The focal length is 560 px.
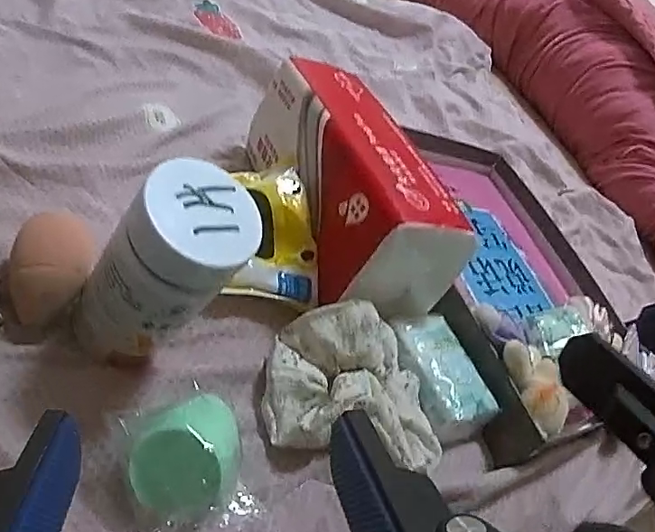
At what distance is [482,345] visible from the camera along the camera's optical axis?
0.34 metres

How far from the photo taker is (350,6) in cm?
78.1

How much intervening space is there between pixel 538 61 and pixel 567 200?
1.445ft

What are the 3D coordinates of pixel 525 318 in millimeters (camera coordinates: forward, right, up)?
(403, 152, -38)

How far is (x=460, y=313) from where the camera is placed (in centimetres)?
35.2

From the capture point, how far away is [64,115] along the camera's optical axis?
12.82 inches

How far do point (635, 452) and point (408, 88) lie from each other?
0.61 meters

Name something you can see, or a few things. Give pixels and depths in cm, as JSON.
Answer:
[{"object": "white bottle", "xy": [163, 257], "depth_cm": 18.4}, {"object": "green sponge", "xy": [180, 455], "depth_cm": 19.3}, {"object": "peach makeup sponge", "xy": [45, 275], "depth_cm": 22.1}]

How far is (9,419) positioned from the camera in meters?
0.19

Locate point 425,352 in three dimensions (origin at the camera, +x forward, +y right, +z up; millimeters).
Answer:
(315, 57, -49)

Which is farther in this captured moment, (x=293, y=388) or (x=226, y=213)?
(x=293, y=388)

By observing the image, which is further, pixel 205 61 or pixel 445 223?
pixel 205 61

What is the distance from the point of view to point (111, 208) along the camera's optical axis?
0.30 metres

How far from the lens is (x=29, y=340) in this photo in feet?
0.74

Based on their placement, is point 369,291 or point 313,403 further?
point 369,291

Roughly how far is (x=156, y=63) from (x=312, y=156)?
0.21m

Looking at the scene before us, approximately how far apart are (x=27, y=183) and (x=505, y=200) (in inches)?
18.55

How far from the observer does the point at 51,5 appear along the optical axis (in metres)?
0.43
